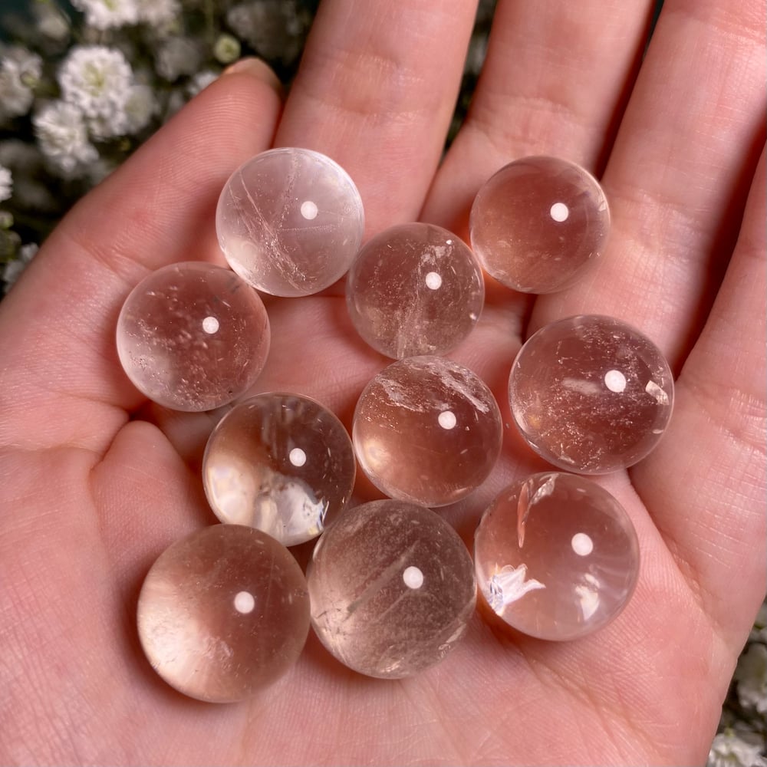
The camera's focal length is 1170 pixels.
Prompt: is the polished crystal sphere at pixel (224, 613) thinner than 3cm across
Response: yes

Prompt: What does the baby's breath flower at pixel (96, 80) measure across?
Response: 0.9cm

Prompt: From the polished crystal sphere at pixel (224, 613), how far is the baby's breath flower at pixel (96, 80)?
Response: 6.8cm

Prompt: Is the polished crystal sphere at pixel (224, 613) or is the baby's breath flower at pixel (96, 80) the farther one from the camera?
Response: the baby's breath flower

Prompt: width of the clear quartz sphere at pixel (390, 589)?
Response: 1.8cm

